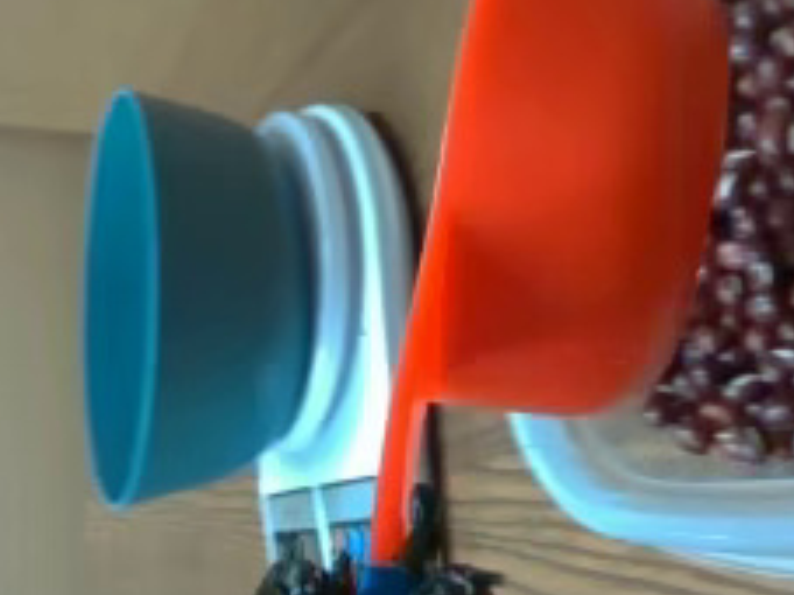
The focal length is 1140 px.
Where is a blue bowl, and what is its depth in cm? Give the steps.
Position in the image: (197, 257)
Opposite edges: (197, 110), (197, 484)
Apparent size = 484 - 110 = 374 px
Physical size: about 13.9 cm
Depth = focal length * physical size / apparent size = 1140 * 13.9 / 374 = 42.4 cm
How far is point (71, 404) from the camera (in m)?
1.204
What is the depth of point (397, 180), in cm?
44.2
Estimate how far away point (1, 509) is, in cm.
116.2
